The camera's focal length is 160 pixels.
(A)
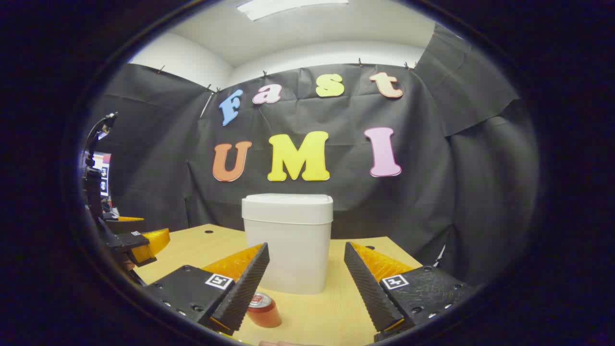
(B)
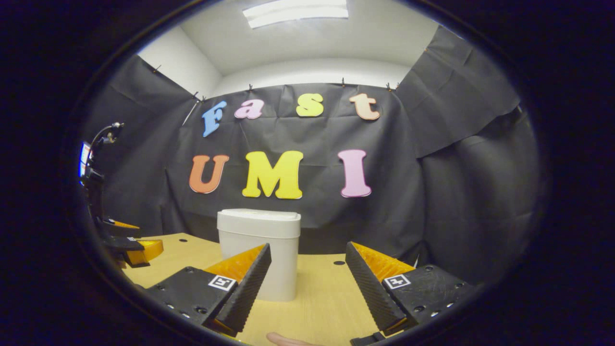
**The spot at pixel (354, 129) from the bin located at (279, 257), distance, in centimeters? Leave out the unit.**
88.1

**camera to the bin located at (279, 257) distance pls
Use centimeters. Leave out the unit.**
28.2

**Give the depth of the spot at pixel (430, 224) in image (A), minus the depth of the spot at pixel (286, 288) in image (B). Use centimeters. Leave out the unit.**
32.7

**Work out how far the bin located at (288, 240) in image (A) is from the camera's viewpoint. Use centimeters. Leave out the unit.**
28.0

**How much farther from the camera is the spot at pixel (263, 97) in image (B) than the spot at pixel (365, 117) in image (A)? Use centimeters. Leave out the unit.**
26.1

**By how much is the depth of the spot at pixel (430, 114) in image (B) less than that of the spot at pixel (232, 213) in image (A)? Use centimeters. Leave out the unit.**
27.7

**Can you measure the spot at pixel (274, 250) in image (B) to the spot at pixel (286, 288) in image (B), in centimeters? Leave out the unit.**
13.2

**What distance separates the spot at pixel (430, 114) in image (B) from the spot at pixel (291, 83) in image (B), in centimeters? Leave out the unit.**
110.8

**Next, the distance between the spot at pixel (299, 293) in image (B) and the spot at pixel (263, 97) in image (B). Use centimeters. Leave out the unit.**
138.4

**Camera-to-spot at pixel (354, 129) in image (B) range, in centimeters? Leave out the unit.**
89.2

